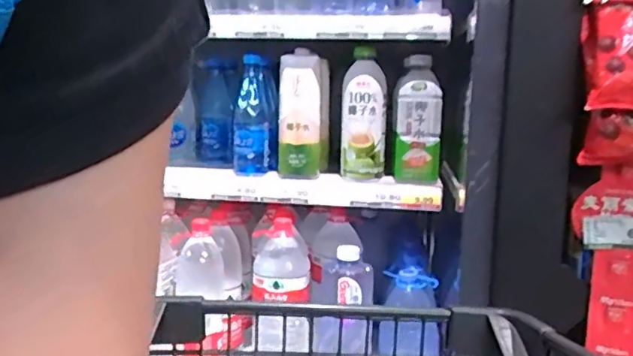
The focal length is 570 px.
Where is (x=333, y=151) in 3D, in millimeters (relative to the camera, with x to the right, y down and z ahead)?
(35, -55, 1184)

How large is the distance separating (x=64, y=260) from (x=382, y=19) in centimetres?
92.2

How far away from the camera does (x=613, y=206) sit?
737mm

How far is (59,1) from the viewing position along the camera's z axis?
0.172m

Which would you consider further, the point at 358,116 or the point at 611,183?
the point at 358,116

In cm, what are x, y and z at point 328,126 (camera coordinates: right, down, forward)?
(2.6, -10.7, 119.0)

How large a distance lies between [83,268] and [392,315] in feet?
1.202

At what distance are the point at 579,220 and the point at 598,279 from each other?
0.257 ft

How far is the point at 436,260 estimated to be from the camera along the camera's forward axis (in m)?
1.515

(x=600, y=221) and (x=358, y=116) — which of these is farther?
(x=358, y=116)

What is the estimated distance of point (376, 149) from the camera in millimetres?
1099

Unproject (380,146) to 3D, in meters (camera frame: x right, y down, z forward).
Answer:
(0.123, -0.060, 1.105)

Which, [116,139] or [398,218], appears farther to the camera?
[398,218]

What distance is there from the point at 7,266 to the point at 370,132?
936 mm

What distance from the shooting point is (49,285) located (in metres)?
0.179

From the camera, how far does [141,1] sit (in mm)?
185

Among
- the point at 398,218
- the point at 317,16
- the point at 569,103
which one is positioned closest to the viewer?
the point at 569,103

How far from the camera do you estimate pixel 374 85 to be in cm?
107.8

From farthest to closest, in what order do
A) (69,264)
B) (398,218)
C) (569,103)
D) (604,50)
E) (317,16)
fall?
(398,218), (317,16), (569,103), (604,50), (69,264)

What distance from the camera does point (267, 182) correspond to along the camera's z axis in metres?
1.110

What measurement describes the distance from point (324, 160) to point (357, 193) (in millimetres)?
133

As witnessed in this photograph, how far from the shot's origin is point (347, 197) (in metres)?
1.071

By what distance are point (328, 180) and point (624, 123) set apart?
563 millimetres
